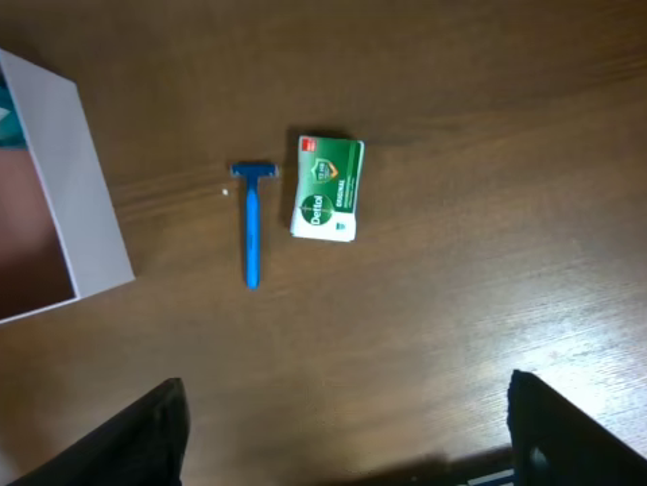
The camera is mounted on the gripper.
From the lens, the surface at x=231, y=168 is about 404mm away.
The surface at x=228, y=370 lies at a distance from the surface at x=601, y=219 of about 381mm.
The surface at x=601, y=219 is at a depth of 399mm.
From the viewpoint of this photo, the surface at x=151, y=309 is 424mm away.
